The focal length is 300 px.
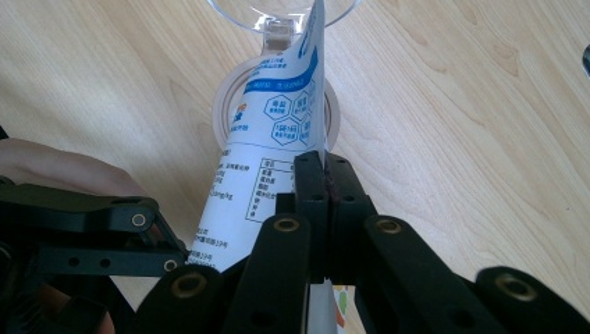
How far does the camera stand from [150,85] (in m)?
0.27

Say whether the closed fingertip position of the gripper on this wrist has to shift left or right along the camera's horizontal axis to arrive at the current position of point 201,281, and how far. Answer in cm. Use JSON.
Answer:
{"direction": "left", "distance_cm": 2.6}

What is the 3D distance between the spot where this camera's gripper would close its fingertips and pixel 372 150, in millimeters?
186

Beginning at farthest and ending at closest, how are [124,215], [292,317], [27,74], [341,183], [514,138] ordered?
[514,138], [27,74], [124,215], [341,183], [292,317]

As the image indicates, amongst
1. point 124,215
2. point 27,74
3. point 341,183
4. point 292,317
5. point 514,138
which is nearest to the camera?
point 292,317

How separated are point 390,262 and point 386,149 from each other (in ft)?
0.78

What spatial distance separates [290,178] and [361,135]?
189mm

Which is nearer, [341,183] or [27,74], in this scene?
[341,183]

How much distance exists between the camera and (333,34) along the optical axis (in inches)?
11.33

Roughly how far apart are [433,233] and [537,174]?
12.5 centimetres

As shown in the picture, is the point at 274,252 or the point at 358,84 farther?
the point at 358,84

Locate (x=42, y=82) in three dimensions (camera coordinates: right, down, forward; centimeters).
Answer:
(-22.0, -7.3, 26.2)

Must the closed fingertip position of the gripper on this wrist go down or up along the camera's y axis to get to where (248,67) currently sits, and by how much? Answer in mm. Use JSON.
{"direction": "up", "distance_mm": 68}

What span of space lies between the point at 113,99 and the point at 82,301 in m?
0.18

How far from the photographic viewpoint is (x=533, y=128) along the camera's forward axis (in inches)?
11.90

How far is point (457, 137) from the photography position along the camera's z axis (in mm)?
294

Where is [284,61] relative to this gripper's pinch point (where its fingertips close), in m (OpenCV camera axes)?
(-0.014, -0.058, 0.035)

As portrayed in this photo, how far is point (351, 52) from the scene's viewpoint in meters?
0.29

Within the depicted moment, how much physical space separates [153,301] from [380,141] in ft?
0.86

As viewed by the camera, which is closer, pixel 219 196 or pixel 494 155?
pixel 219 196

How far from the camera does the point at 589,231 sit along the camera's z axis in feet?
0.99

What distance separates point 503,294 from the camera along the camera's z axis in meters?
0.05

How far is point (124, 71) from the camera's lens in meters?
0.27

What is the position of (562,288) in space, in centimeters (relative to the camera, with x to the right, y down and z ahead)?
(26.4, 12.0, 29.6)

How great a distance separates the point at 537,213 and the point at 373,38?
0.24 m

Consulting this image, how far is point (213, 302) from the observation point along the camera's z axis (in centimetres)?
5.3

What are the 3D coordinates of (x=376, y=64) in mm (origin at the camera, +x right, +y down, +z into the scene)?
(79, -98, 290)
